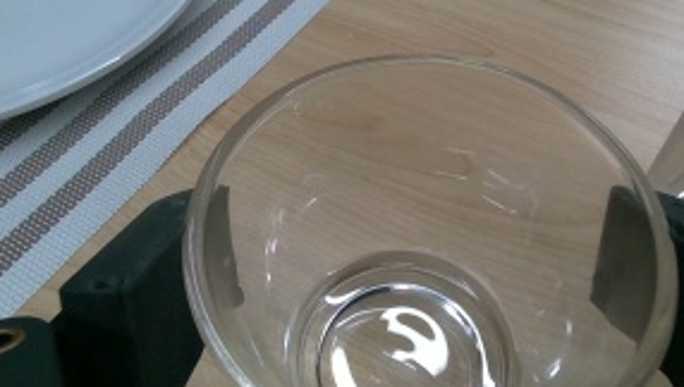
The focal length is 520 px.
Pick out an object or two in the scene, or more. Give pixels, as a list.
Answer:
- clear glass (405, 292)

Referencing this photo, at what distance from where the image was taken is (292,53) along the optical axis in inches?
9.06

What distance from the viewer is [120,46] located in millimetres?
212

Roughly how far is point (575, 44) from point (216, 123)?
0.521ft

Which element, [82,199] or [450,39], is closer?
[82,199]

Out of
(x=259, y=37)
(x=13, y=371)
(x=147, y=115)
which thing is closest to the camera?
(x=13, y=371)

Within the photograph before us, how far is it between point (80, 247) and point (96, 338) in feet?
0.41

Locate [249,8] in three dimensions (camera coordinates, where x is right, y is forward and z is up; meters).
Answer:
(-0.044, 0.250, 0.089)

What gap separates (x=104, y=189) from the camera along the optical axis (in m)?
0.19

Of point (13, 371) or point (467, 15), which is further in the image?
point (467, 15)

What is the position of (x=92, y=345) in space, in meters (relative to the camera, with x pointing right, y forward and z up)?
(-0.032, 0.068, -0.019)

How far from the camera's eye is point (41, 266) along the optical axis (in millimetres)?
176

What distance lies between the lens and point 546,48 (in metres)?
0.22

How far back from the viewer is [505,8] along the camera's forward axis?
0.24m

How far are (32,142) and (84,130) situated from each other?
2.0 centimetres

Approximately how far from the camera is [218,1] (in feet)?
0.83

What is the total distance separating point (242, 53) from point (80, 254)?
107mm

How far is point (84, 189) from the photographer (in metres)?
0.19
